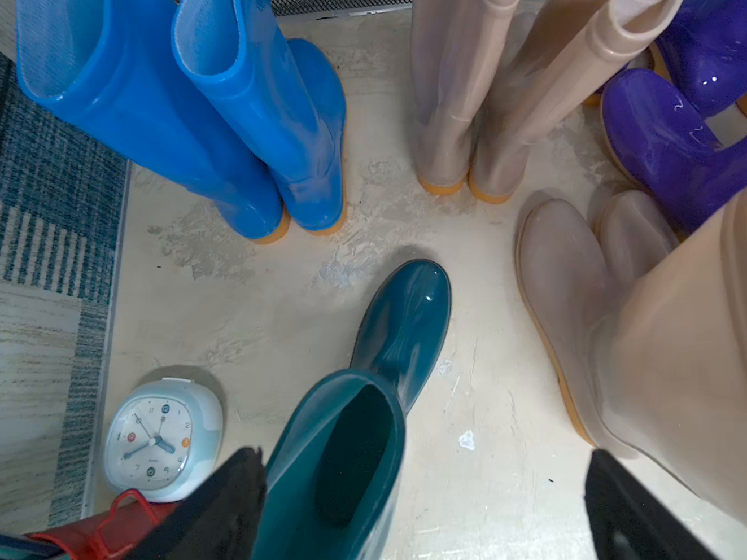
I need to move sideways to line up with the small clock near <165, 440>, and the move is twenty-five centimetres to the left.
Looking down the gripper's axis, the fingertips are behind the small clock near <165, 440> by eighteen centimetres.
